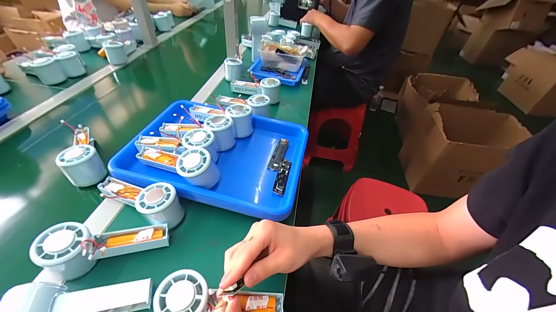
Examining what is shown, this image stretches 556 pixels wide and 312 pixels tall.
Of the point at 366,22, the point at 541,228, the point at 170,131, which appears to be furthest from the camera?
the point at 366,22

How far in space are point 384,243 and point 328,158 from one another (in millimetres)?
1171

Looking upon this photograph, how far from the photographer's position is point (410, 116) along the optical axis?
172.3cm

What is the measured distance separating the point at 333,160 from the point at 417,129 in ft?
1.932

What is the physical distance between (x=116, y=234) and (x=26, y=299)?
0.336 feet

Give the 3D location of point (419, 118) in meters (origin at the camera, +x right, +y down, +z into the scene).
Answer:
(0.943, -0.252, 1.564)

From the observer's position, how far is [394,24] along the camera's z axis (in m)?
0.940

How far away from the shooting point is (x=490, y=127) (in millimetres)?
1362

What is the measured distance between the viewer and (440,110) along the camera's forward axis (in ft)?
4.247

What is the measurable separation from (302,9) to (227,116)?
1175 millimetres

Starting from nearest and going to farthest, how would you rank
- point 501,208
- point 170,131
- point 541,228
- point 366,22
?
1. point 541,228
2. point 501,208
3. point 170,131
4. point 366,22

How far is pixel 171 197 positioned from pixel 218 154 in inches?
5.83

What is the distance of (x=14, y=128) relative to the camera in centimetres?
58.4

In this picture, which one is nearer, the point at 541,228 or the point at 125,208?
the point at 541,228

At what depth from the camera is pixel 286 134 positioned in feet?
1.847

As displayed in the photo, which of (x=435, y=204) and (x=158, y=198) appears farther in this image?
(x=435, y=204)

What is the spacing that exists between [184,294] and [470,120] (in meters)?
1.656

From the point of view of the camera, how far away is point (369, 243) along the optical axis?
0.356 metres

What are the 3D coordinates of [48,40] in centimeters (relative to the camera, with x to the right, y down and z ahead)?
(-83.5, -42.0, 85.2)

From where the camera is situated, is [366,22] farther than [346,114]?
No

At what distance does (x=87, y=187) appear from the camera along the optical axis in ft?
1.448

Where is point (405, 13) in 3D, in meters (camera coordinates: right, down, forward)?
(0.517, -0.577, 0.948)

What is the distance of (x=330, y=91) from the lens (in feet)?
3.968
